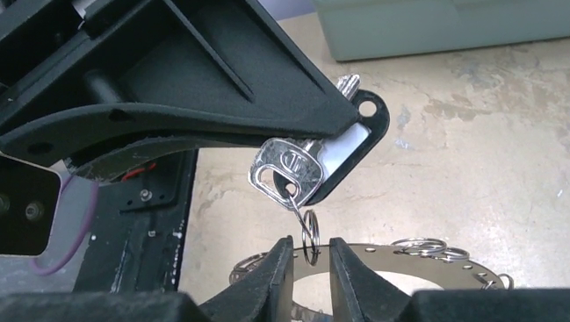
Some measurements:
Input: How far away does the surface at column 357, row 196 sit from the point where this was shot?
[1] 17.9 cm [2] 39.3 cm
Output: [2]
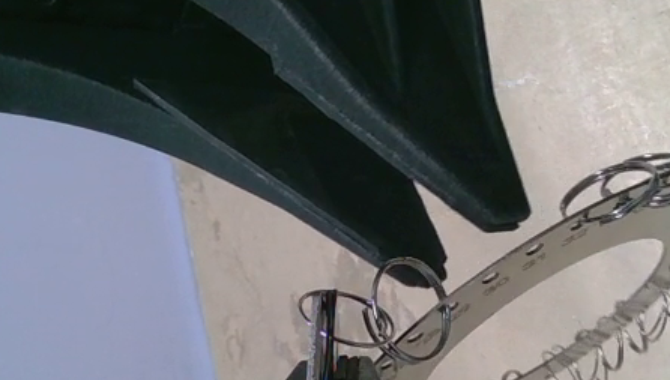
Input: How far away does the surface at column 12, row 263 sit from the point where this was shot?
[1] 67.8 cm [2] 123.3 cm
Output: [1]
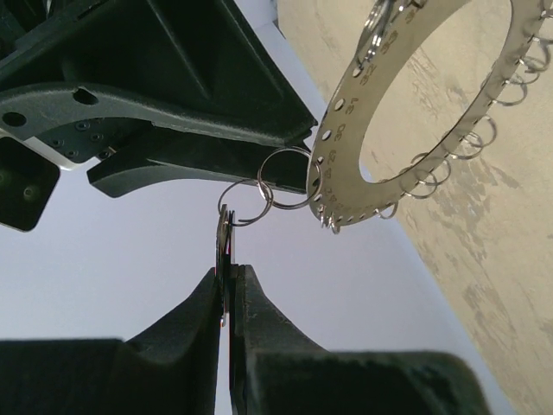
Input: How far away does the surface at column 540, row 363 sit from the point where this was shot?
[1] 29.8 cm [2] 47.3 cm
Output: [2]
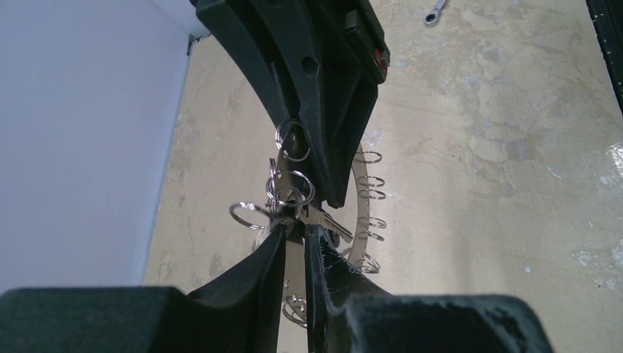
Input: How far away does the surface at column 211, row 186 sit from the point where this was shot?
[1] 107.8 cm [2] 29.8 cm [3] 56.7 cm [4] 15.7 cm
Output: [3]
